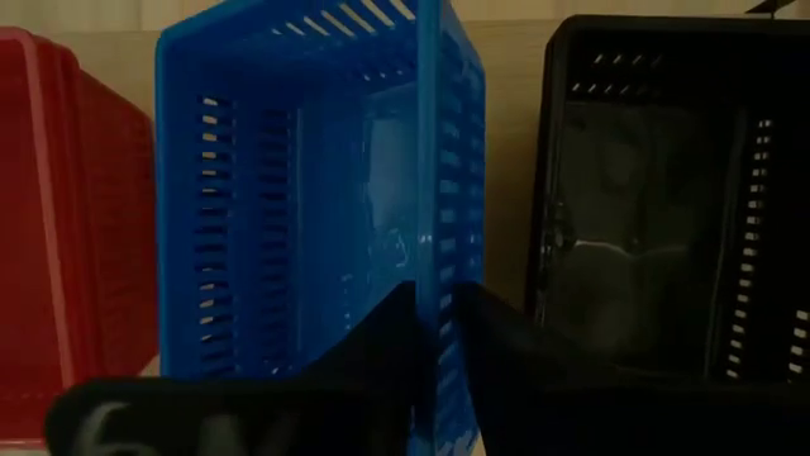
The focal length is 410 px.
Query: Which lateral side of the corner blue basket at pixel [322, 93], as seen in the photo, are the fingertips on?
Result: right
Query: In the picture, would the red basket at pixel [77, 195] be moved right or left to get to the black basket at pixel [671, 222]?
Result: right
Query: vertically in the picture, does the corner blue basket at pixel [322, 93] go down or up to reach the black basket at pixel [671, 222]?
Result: down
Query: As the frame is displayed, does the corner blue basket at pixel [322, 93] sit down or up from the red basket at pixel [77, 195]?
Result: up
